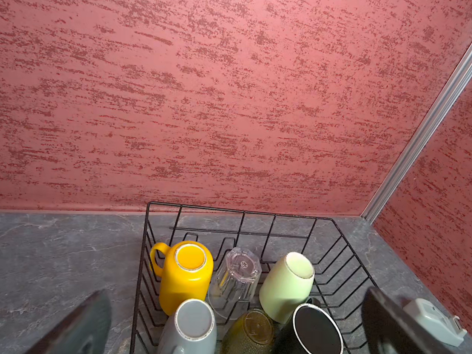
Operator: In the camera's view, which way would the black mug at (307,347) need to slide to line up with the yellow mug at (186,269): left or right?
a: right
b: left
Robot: b: left
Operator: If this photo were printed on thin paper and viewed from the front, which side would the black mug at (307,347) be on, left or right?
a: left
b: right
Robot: b: right
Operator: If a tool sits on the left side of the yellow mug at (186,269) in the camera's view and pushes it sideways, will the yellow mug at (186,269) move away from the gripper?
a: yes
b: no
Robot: b: no
